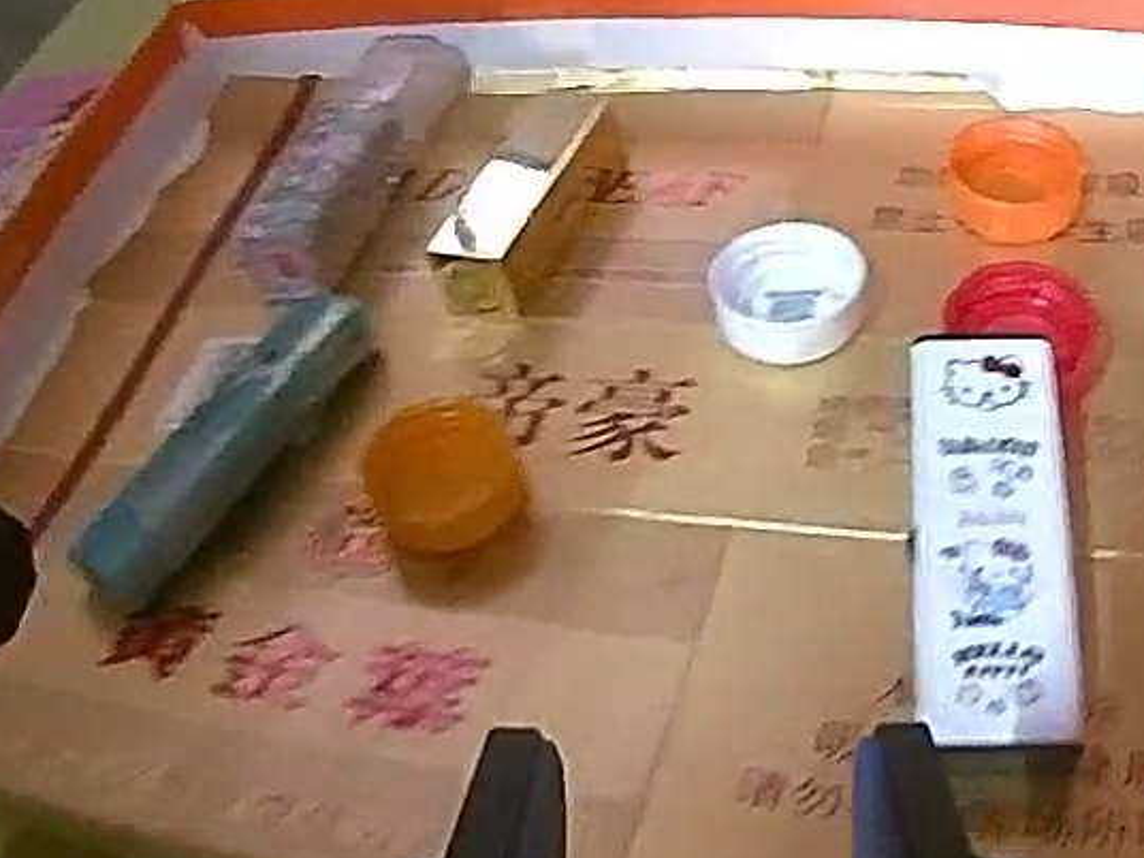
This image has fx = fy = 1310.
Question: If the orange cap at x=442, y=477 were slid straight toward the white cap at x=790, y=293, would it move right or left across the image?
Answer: right

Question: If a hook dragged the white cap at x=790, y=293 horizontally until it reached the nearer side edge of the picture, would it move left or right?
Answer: right

